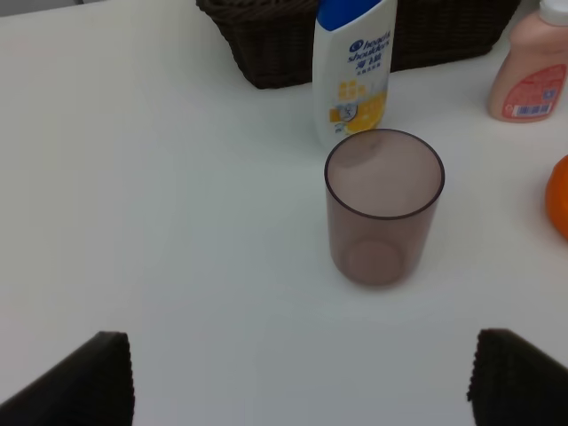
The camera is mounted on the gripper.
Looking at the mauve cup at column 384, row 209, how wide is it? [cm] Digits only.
6.5

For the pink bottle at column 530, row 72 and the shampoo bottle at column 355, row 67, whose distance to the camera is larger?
pink bottle

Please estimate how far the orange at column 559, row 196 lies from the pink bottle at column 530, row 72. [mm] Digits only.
110

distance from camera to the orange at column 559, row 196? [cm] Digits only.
38.7

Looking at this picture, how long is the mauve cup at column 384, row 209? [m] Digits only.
0.109

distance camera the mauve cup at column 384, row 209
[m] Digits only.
0.368

